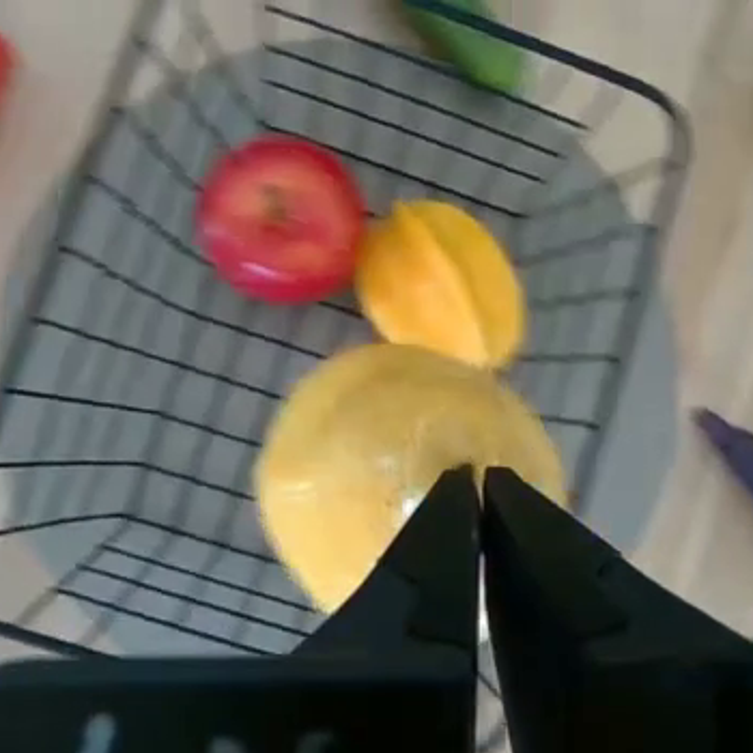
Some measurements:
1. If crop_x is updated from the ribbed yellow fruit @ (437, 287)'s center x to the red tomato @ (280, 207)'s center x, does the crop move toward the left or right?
left
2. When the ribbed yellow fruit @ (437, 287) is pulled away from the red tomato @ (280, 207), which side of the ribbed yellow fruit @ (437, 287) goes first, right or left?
right
